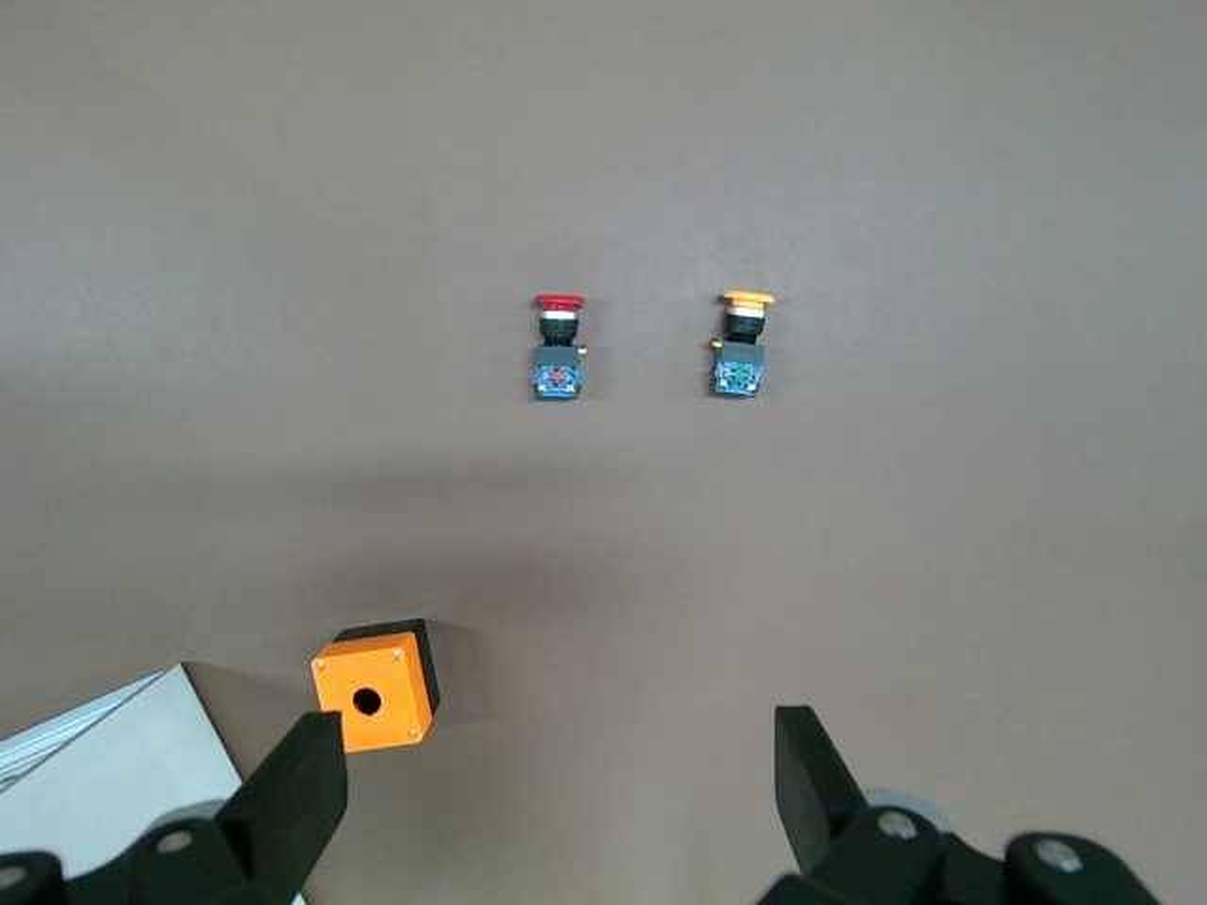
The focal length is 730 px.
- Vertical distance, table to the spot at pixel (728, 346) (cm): 2.5
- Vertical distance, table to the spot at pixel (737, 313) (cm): 2.5
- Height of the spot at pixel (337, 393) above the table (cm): 0.0
